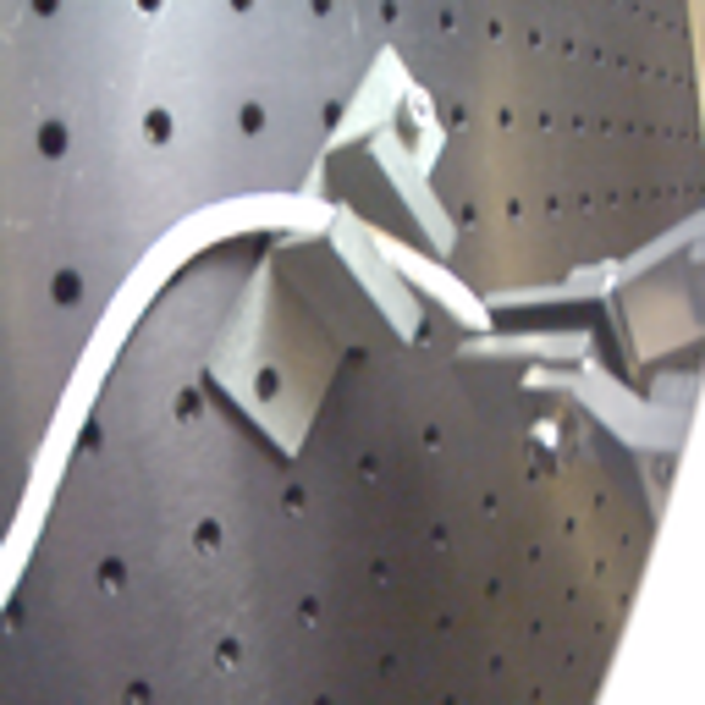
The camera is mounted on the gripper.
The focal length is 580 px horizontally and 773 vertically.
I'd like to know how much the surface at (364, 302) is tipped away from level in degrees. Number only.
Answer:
86
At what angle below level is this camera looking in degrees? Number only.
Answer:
54
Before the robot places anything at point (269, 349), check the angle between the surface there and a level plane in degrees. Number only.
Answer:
2
